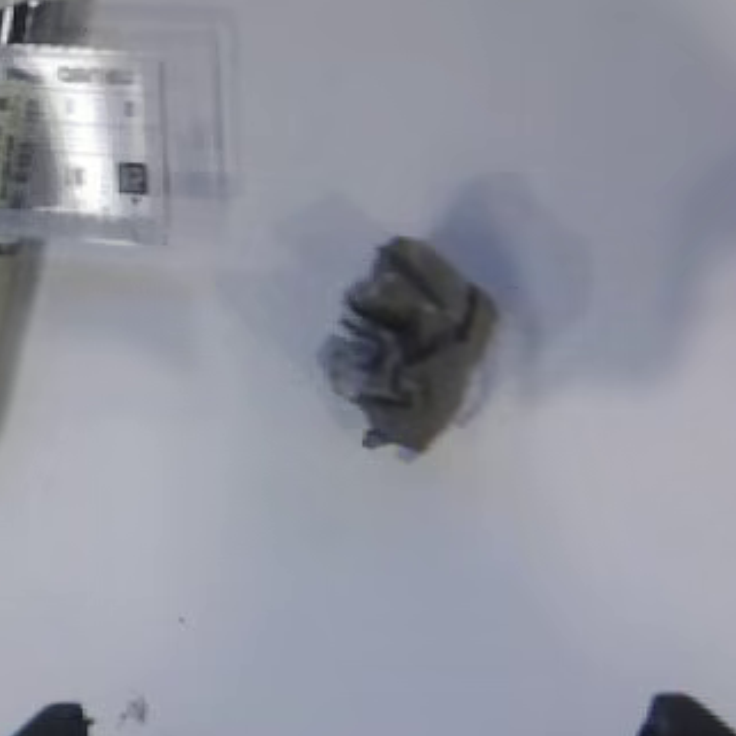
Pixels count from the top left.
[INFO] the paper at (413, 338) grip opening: 24 millimetres
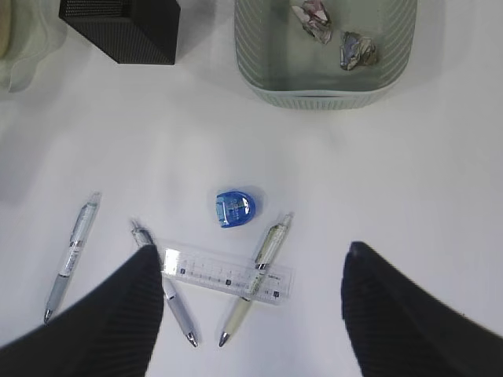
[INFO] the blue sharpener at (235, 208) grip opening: 43 millimetres
